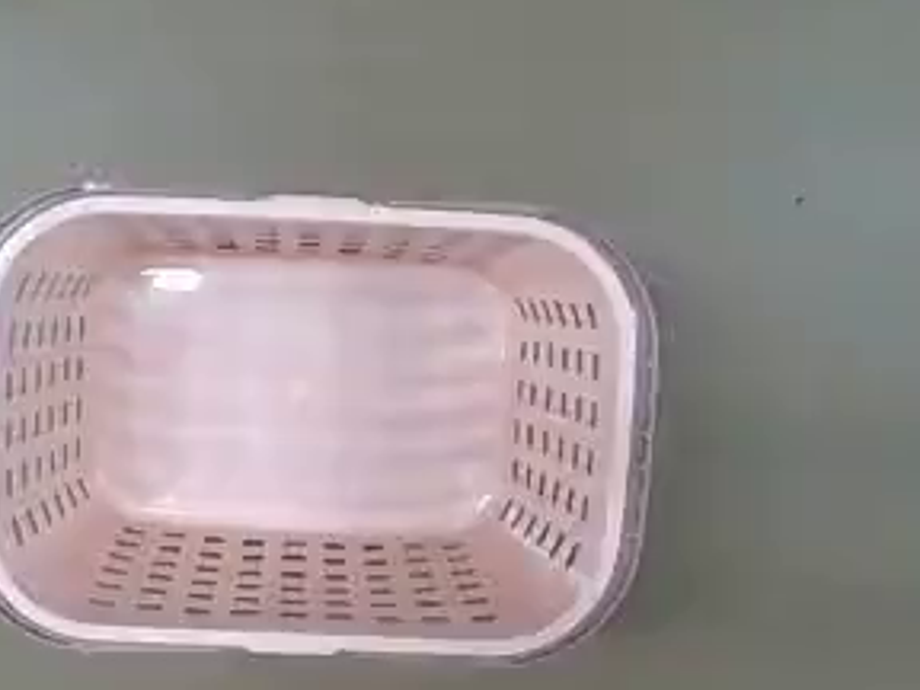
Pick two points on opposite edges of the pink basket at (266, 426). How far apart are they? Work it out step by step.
True size ~ 19.7 cm
Edges: (297, 649), (308, 199)
Size in the image = sqrt((308 - 297)**2 + (649 - 199)**2) = 450 px
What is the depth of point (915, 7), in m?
0.687
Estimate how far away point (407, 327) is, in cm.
69.5
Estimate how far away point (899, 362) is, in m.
0.711
